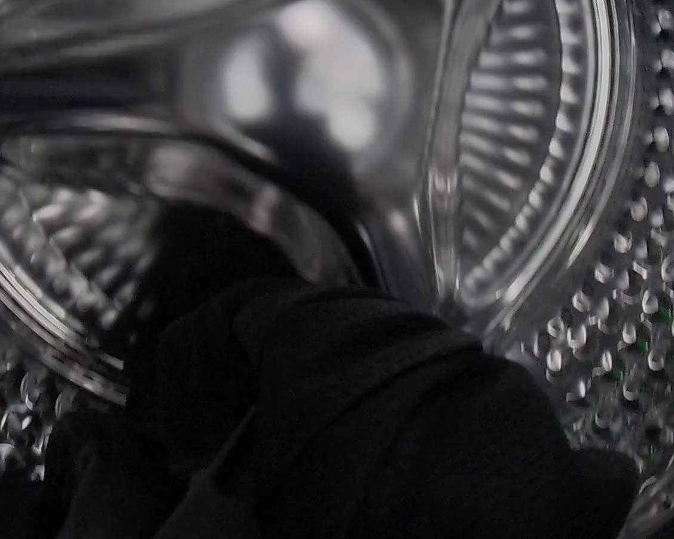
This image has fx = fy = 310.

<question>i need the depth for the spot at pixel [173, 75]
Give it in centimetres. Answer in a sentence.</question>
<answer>The image puts the spot at pixel [173, 75] at a depth of 10.3 centimeters.</answer>
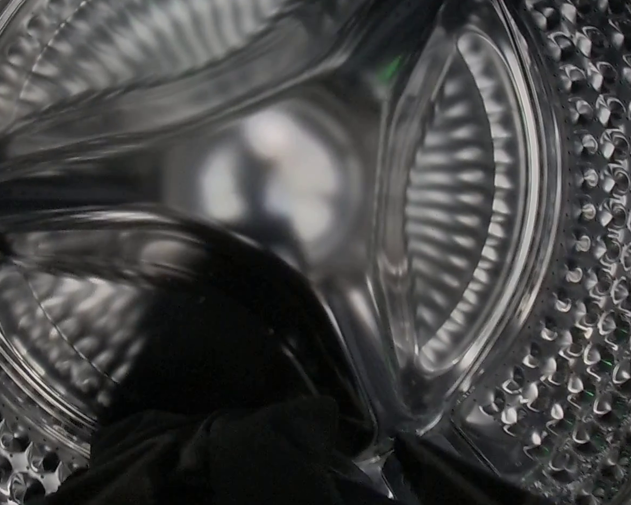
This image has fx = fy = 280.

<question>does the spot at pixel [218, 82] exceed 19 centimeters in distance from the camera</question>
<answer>no</answer>
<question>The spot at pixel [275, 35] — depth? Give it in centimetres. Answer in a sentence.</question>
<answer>The scene depth at the spot at pixel [275, 35] is 12.4 centimeters.</answer>
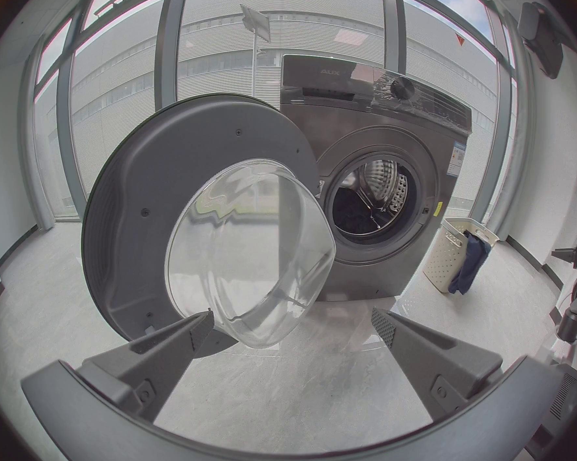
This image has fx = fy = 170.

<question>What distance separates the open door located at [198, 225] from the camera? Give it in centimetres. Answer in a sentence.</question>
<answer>The camera is separated from the open door located at [198, 225] by 17.3 centimeters.</answer>
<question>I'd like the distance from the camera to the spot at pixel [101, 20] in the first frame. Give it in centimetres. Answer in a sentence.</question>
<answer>The distance between the lens and the spot at pixel [101, 20] in the first frame is 8.3 centimeters.</answer>
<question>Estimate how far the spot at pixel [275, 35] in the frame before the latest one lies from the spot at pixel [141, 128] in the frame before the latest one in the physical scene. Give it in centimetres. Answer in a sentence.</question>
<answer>The distance separating the spot at pixel [141, 128] in the frame before the latest one and the spot at pixel [275, 35] in the frame before the latest one is roughly 8.1 centimeters.</answer>
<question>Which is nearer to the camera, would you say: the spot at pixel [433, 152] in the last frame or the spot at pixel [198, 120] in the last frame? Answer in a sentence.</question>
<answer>In the depth comparison of the spot at pixel [433, 152] in the last frame and the spot at pixel [198, 120] in the last frame, the closer one is the spot at pixel [198, 120] in the last frame.</answer>
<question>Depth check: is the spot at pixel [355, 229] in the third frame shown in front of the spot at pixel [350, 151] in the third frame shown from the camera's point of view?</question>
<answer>no</answer>
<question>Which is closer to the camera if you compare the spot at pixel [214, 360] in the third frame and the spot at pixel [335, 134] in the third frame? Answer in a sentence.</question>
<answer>Between the spot at pixel [214, 360] in the third frame and the spot at pixel [335, 134] in the third frame, the lens is nearest to the spot at pixel [335, 134] in the third frame.</answer>
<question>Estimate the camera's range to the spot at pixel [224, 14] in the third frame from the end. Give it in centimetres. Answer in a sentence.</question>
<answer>Along the camera's viewing axis, the spot at pixel [224, 14] in the third frame from the end is 9.3 centimeters out.</answer>
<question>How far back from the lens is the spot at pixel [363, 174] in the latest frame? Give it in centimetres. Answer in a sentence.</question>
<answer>The spot at pixel [363, 174] in the latest frame sits 68.1 centimeters from the camera.</answer>
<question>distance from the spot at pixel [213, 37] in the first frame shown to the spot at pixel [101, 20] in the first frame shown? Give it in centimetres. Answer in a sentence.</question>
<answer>As the crow flies, the spot at pixel [213, 37] in the first frame shown to the spot at pixel [101, 20] in the first frame shown is 5.4 centimeters.</answer>
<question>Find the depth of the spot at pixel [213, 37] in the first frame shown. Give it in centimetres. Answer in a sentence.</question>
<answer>The estimated depth of the spot at pixel [213, 37] in the first frame shown from the camera is 9.8 centimeters.</answer>
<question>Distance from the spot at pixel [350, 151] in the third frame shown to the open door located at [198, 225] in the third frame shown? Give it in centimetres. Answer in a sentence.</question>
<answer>Measured point to point, the open door located at [198, 225] in the third frame shown and the spot at pixel [350, 151] in the third frame shown are 38.8 centimeters apart.</answer>
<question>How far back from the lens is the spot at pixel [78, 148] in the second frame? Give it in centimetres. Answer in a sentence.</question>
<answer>From the lens, the spot at pixel [78, 148] in the second frame is about 11.1 centimeters away.</answer>
